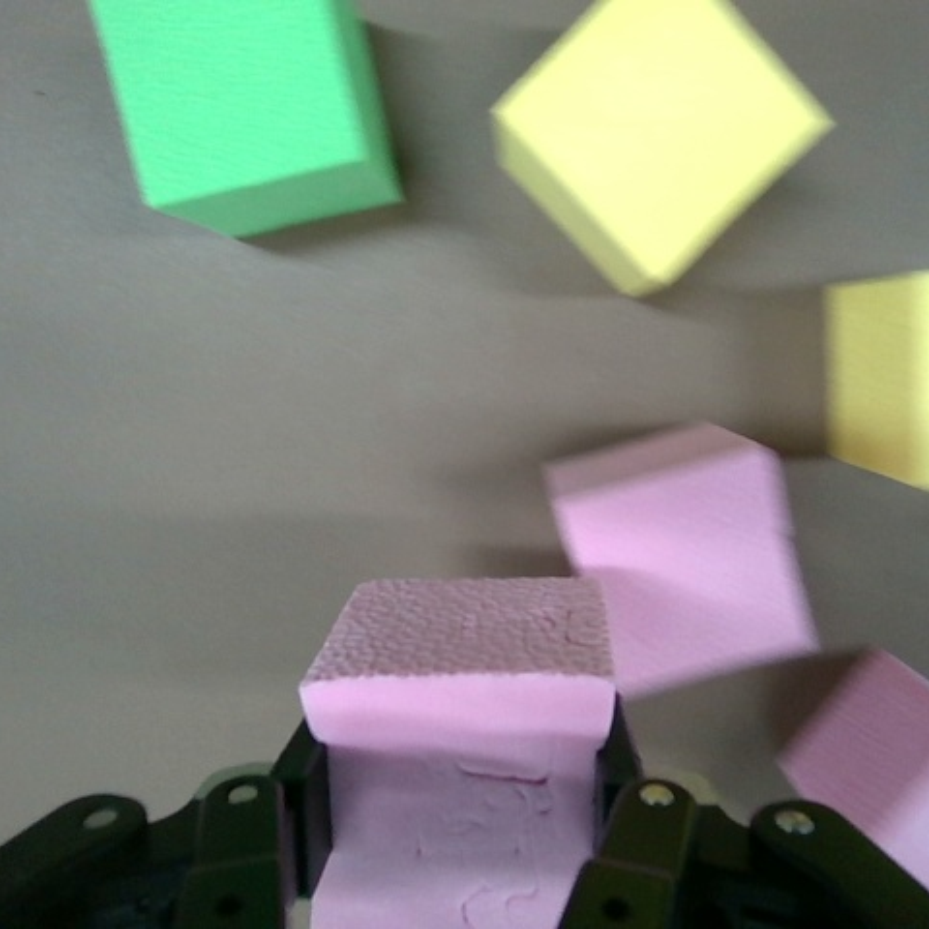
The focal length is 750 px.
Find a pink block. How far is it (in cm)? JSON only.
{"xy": [674, 517], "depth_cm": 21.1}
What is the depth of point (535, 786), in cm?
13.2
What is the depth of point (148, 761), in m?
0.289
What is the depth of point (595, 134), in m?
0.195
